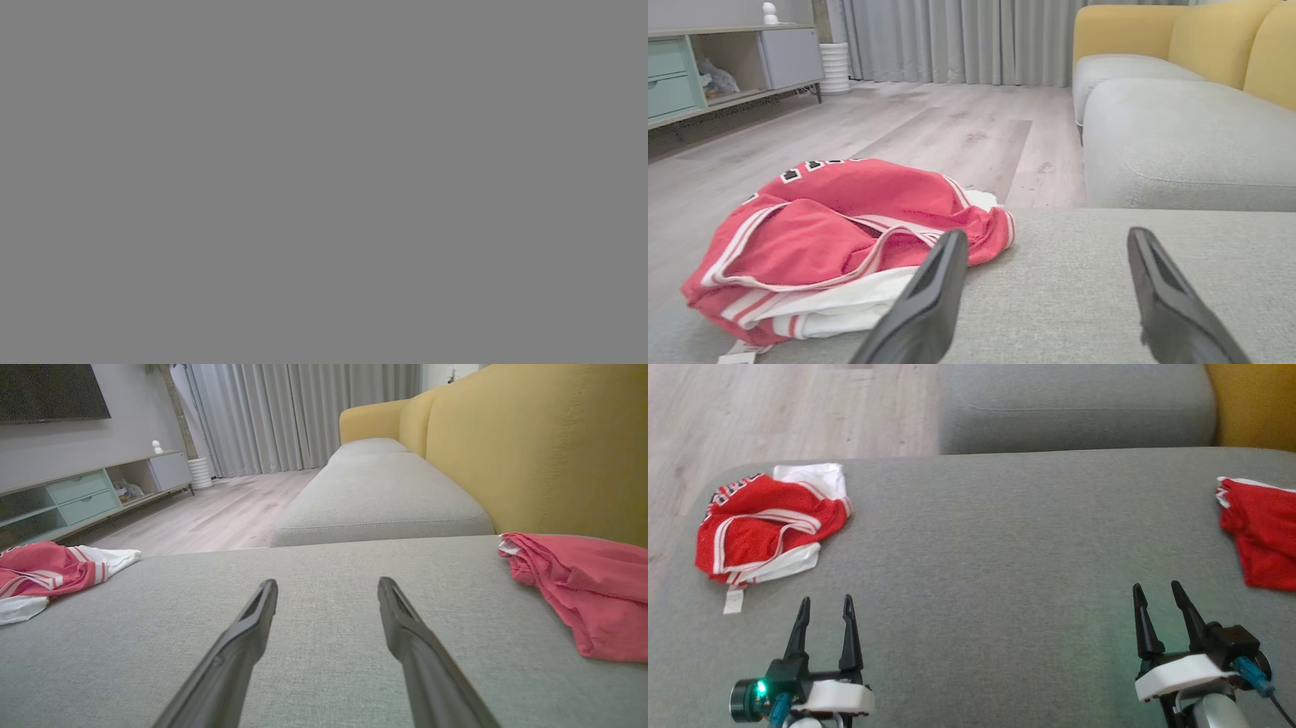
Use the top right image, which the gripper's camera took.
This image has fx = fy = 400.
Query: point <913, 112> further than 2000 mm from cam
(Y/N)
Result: Y
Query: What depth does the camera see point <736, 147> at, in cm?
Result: From where the picture was taken, point <736, 147> is about 205.0 cm away.
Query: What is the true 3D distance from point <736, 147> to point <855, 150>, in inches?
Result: The 3D distance between point <736, 147> and point <855, 150> comes to 22.7 in.
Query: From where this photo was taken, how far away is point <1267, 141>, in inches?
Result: Point <1267, 141> appears at a camera distance of 26.2 in.
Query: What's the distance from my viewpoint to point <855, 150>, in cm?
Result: Point <855, 150> has a depth from the camera of 192.4 cm.
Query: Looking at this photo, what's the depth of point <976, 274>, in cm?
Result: The depth of point <976, 274> is 30.9 cm.
